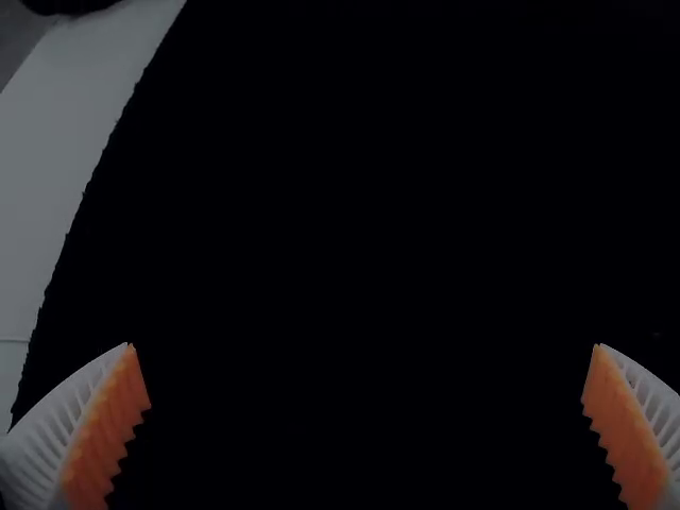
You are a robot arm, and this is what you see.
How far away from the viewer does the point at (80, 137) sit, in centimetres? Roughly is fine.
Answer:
It's 40 centimetres away.
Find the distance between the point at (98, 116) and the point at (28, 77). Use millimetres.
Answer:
About 178 millimetres.
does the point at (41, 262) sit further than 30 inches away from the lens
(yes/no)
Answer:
no
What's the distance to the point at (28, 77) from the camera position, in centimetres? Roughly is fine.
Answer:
Approximately 49 centimetres.
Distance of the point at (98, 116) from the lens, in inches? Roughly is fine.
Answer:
About 16 inches from the camera.
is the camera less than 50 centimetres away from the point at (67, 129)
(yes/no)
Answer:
yes
